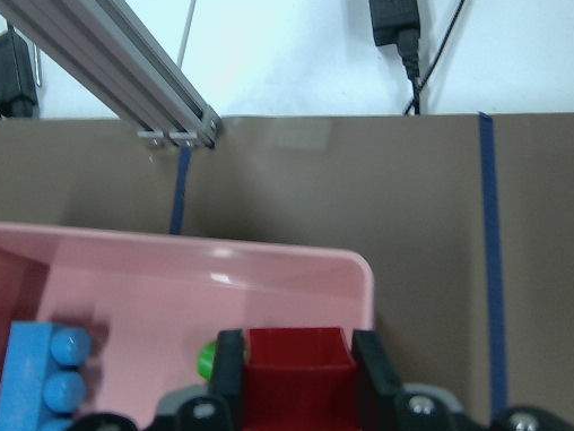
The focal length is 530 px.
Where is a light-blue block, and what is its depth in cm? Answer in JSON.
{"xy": [42, 382], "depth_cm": 38.2}
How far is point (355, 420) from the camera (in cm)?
13.7
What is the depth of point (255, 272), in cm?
35.1
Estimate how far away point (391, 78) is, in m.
0.510
